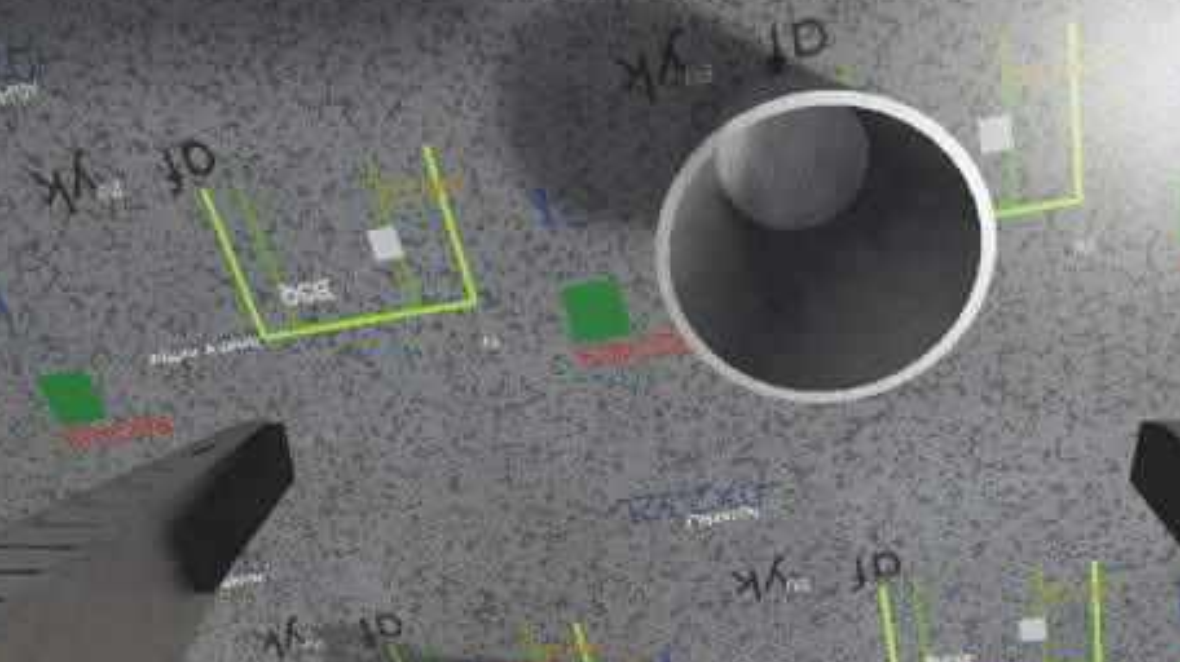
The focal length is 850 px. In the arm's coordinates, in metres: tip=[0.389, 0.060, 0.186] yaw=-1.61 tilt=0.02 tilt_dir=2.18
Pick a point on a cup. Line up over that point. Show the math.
Cup: at (824, 241)
Spot straight below the gripper: (711, 150)
Offset right in the picture ≈ 0.035 m
Offset up in the picture ≈ -0.036 m
Picture right, in the arm's axes = (cos(yaw), sin(yaw)) = (cos(-1.61), sin(-1.61)) = (-0.039, -0.999)
Picture up, in the arm's axes = (-sin(yaw), cos(yaw)) = (0.999, -0.039)
Move = offset right * picture right + offset up * picture up = 0.035 * (-0.039, -0.999) + (-0.036) * (0.999, -0.039) = (-0.037, -0.034) m
Target = tip + move = (0.389, 0.060) + (-0.037, -0.034) = (0.352, 0.026) m
Distance to move = sqrt((-0.037)^2 + (-0.034)^2) = 0.050 m
Lined up to begin with (within 0.02 m)? 0.050 >= 0.02, so no
